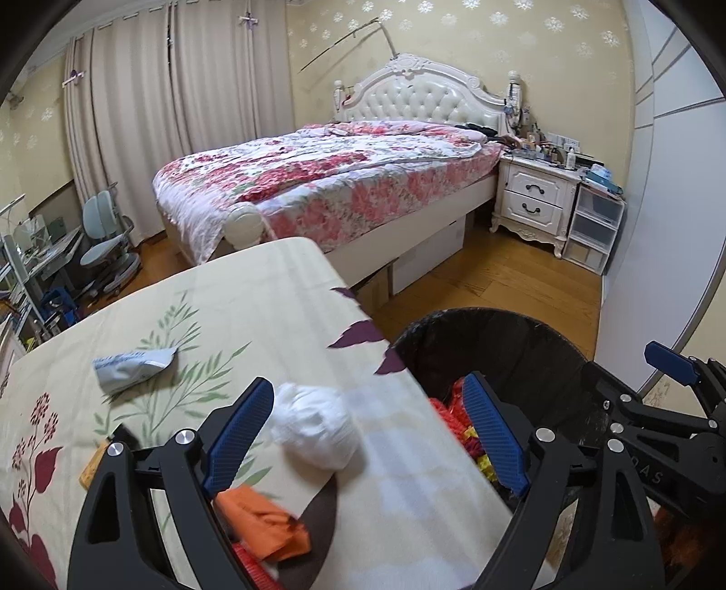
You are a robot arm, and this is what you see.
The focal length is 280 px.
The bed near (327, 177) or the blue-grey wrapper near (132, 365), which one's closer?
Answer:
The blue-grey wrapper
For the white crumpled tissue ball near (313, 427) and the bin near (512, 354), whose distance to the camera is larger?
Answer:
The bin
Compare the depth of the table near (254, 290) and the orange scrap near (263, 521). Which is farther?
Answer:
The table
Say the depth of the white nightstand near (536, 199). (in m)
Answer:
1.39 m
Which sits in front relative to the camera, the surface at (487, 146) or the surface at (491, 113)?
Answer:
The surface at (487, 146)
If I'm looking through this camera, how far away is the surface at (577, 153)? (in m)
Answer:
1.26 m
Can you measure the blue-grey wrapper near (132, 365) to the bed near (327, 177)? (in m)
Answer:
0.69 m
